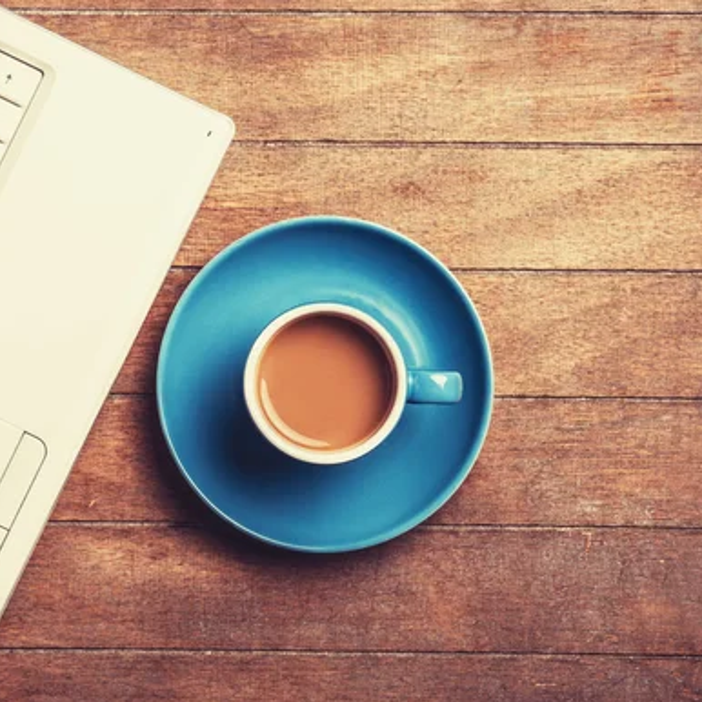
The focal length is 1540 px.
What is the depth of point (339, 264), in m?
0.619
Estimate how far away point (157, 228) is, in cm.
55.0
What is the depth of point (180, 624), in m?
0.636
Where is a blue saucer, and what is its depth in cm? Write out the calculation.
Position in the image: (268, 470)
Edges: (315, 219), (326, 550)
Apparent span = sqrt((326 - 315)^2 + (550 - 219)^2) = 331 px
Physical span ≈ 13.3 cm
Depth = focal length * physical span / apparent span = 1540 * 13.3 / 331 = 61.9 cm
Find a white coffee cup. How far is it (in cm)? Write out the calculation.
Position in the image: (397, 368)
Edges: (244, 384), (461, 386)
Apparent span = sqrt((461 - 244)^2 + (386 - 384)^2) = 217 px
Physical span ≈ 8.2 cm
Depth = focal length * physical span / apparent span = 1540 * 8.2 / 217 = 58.2 cm
